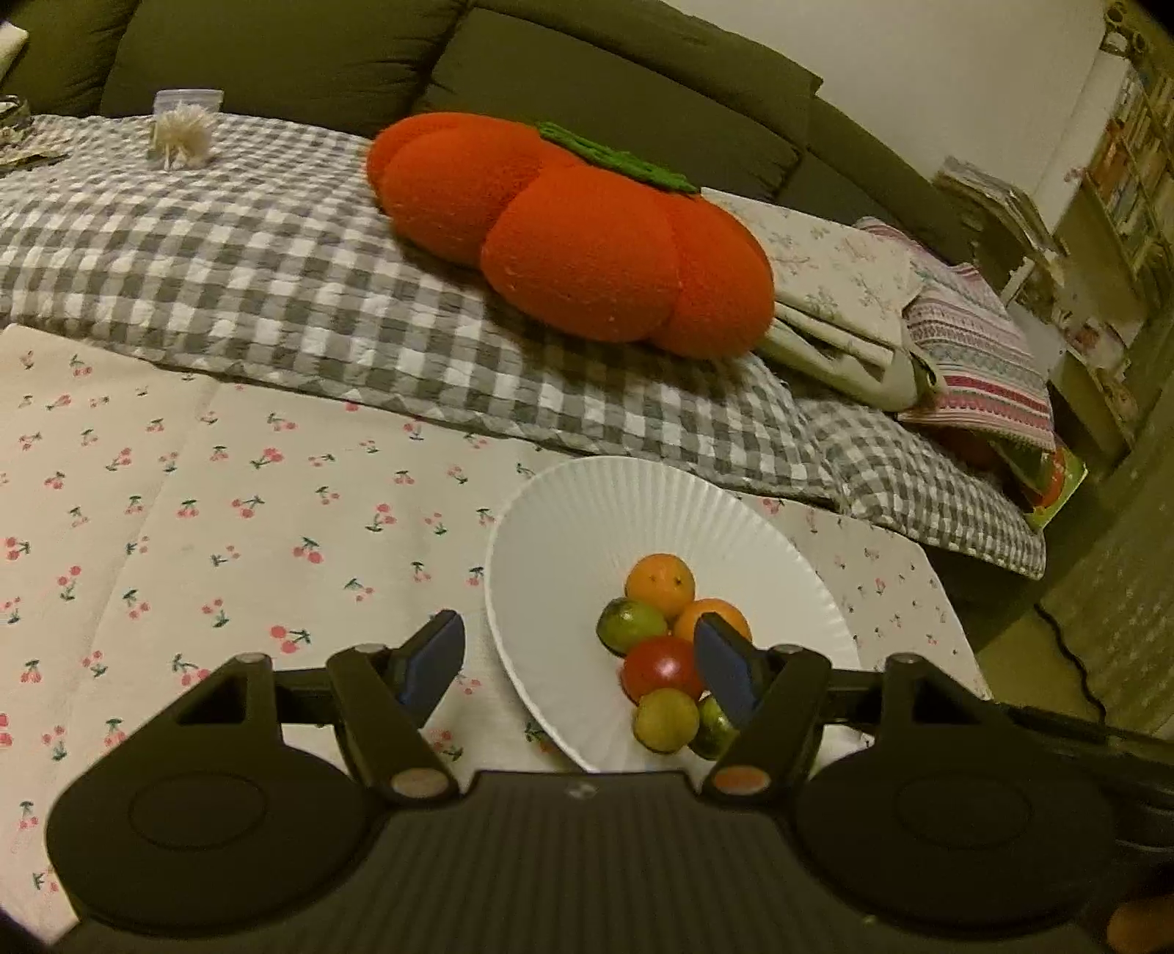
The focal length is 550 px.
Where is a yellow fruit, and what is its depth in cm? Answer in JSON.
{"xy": [658, 581], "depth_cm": 26.9}
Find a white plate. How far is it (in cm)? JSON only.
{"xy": [564, 544], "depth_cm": 26.8}
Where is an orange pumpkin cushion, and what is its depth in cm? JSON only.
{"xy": [605, 256], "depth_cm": 30.8}
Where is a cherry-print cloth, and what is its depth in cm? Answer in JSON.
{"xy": [185, 521], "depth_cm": 20.9}
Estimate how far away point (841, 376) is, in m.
0.558
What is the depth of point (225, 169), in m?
0.348
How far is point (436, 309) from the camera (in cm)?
32.6
